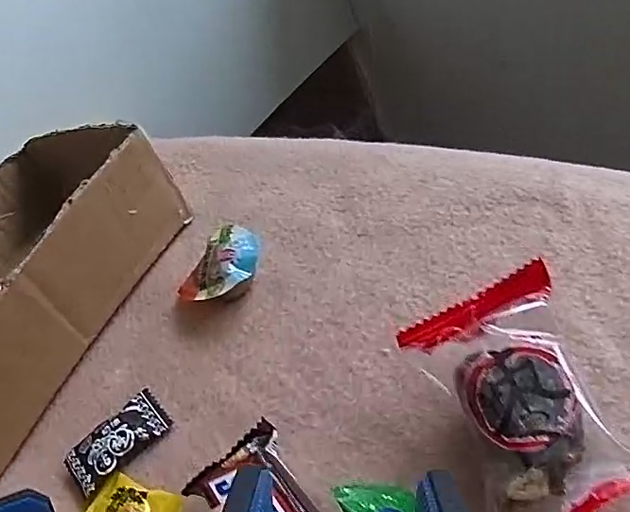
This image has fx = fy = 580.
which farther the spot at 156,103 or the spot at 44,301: the spot at 156,103
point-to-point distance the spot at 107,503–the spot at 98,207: 14 cm
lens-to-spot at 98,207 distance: 28 cm
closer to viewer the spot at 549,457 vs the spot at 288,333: the spot at 549,457
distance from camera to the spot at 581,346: 18 cm
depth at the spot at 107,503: 20 cm
